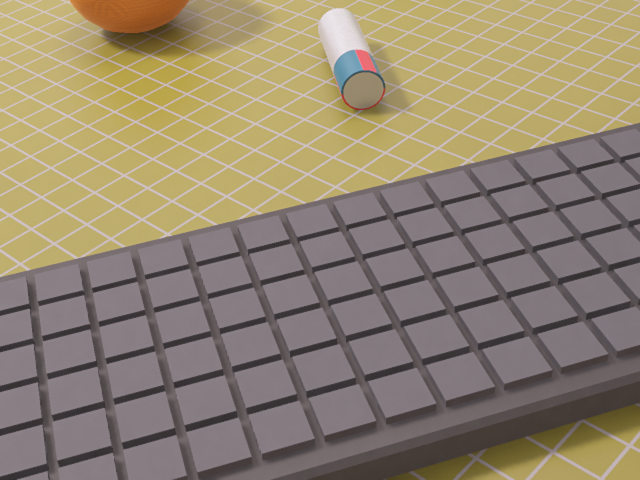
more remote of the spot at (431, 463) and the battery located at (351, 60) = The battery located at (351, 60).
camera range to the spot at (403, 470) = 11.6 inches.
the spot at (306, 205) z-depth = 15.3 inches.
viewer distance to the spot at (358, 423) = 11.5 inches.
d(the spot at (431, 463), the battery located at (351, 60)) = 8.9 inches.
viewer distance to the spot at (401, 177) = 16.6 inches.
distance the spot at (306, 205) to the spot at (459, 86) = 5.2 inches.
